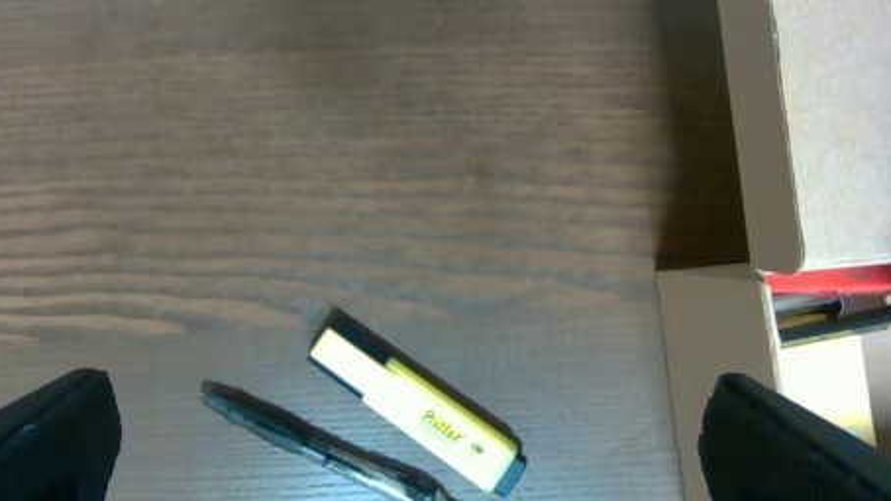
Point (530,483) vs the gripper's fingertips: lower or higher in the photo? lower
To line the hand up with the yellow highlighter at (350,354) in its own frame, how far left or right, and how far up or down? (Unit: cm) 2.6 cm left, 13.6 cm down
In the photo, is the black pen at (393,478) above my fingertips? no
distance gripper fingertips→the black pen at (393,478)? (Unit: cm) about 23.9 cm
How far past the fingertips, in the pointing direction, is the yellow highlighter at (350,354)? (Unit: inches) about 6.5 in
